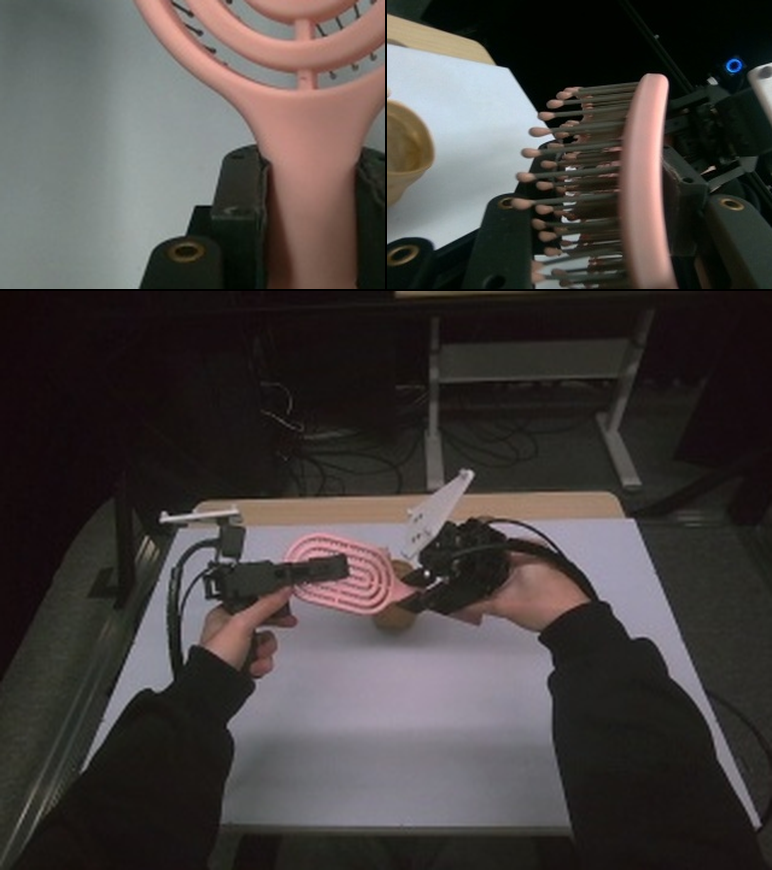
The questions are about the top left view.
Operator: what is distance of the point at (41, 19) to the camera
Use mm. Return JSON.
Robot: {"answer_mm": 330}
Operator: How much is the distance from the handle at (306, 210) to the point at (108, 15) (mm)? Return JSON.
Robot: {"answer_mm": 285}
Operator: What's the length of the vector from the point at (257, 251) to the point at (41, 19) (mm)? Return JSON.
Robot: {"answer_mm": 302}
